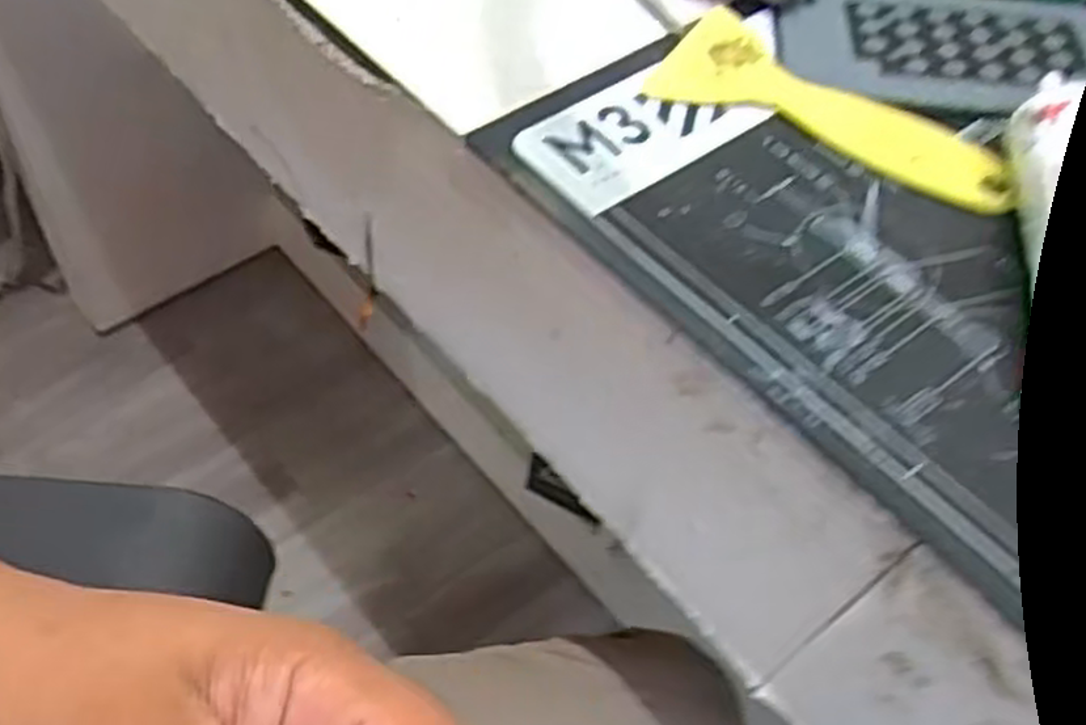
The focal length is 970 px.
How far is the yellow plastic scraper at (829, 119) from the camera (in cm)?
32.7
